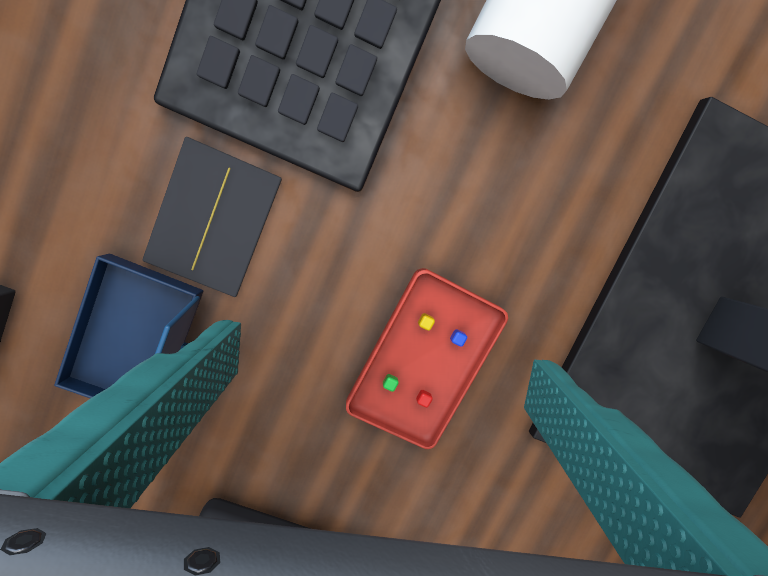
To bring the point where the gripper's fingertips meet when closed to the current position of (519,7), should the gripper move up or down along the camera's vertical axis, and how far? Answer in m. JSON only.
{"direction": "up", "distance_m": 0.234}

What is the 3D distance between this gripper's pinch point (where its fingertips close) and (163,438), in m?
0.097

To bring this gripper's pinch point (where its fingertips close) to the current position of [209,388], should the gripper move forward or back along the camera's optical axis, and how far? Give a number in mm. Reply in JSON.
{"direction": "back", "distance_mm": 39}

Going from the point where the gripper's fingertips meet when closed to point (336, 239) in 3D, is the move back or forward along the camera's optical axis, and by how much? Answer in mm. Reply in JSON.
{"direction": "forward", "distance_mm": 228}

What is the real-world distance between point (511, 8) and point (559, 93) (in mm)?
78

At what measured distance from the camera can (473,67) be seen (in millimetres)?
412

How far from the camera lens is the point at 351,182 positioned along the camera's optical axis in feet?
1.334

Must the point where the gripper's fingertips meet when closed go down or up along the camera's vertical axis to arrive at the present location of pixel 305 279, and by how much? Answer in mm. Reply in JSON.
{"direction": "up", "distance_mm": 43}

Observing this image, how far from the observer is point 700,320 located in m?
0.456

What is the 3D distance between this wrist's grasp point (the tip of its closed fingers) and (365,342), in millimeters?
250

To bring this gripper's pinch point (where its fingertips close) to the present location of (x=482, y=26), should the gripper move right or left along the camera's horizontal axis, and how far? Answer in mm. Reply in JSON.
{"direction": "right", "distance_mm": 73}

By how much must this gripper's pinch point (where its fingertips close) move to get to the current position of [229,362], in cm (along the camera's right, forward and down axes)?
(-6.4, -1.5, -0.4)

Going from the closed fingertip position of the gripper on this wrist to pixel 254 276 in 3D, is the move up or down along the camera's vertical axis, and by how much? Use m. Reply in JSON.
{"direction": "up", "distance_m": 0.045}

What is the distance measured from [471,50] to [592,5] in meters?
0.092

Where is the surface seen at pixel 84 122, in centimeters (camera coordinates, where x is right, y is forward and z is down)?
(-26.0, 40.0, -14.4)

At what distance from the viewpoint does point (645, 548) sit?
4.49 inches

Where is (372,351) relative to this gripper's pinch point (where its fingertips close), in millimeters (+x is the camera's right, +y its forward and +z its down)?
(-12, 243, 27)

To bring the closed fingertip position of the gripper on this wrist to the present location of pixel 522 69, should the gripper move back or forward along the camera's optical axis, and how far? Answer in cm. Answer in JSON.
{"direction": "forward", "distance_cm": 15.9}

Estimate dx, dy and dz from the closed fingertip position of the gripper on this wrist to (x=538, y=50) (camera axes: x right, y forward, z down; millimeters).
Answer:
(109, 122, -203)

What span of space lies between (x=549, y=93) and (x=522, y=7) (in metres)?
0.077
